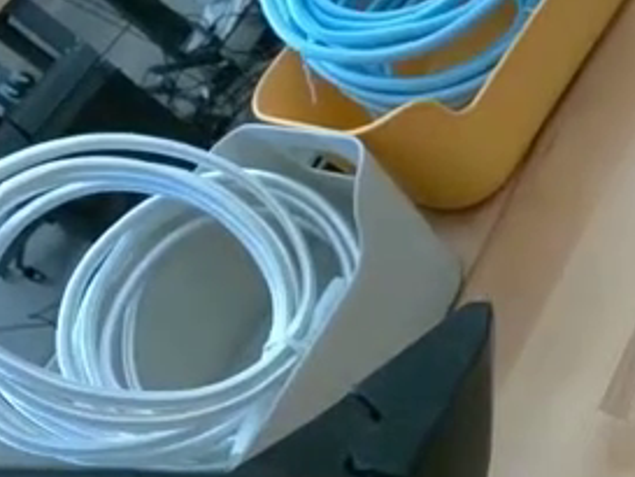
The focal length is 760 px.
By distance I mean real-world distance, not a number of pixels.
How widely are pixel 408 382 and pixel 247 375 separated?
0.236 metres

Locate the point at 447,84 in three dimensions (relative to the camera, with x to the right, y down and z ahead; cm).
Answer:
(6.4, -7.6, 36.8)

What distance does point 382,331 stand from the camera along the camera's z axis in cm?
31.5

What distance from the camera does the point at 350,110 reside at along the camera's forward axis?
0.440m

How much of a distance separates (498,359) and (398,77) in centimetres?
15.6

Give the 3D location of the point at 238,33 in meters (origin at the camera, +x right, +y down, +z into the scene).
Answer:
(-0.303, -0.826, 3.145)

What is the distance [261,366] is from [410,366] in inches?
9.17

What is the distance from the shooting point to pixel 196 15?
3318mm

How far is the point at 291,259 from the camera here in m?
0.366

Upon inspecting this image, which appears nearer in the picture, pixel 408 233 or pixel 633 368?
pixel 633 368

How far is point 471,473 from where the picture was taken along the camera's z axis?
0.091 m

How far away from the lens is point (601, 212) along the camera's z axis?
0.315 metres

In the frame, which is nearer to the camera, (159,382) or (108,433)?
(108,433)

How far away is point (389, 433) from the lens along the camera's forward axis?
0.224ft

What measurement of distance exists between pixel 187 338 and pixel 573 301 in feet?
0.667

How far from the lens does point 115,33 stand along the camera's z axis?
337.9 centimetres

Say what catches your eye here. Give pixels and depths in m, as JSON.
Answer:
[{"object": "yellow bin", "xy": [543, 29], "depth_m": 0.344}]

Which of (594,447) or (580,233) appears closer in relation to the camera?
(594,447)
